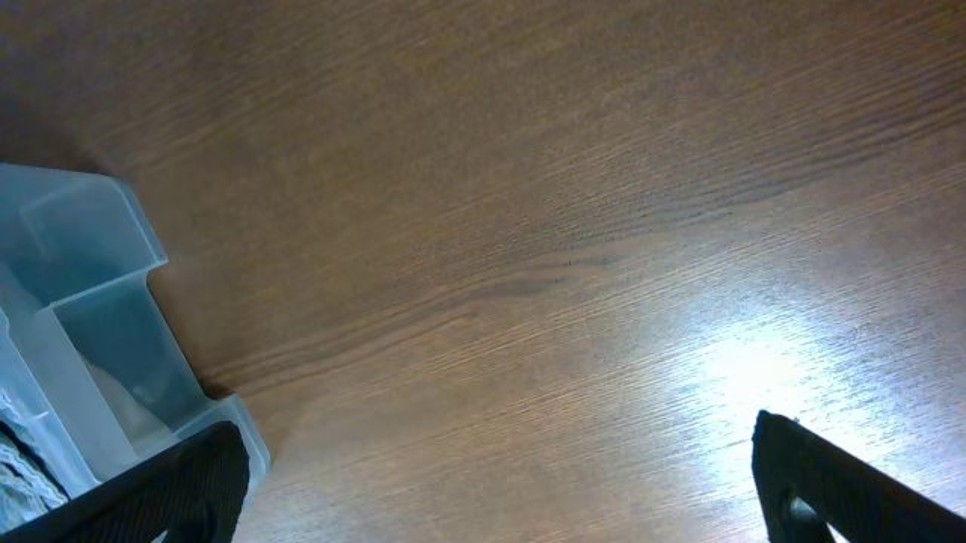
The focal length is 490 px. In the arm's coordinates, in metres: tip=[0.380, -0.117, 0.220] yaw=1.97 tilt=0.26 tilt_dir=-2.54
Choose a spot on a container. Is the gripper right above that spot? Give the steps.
Container: at (91, 326)
Spot straight below the gripper: (499, 262)
Error right in the picture: about -0.233 m
Error up in the picture: about -0.031 m
Picture right, in the arm's axes = (cos(yaw), sin(yaw)) = (cos(1.97), sin(1.97)) = (-0.389, 0.921)
Picture up, in the arm's axes = (-sin(yaw), cos(yaw)) = (-0.921, -0.389)
Move = error right * picture right + error up * picture up = -0.233 * (-0.389, 0.921) + (-0.031) * (-0.921, -0.389) = (0.119, -0.203) m
Target = tip + move = (0.380, -0.117) + (0.119, -0.203) = (0.499, -0.320) m
Length of the move = sqrt(0.119^2 + (-0.203)^2) = 0.235 m
Lined up (within 0.02 m)? 0.235 >= 0.02, so no
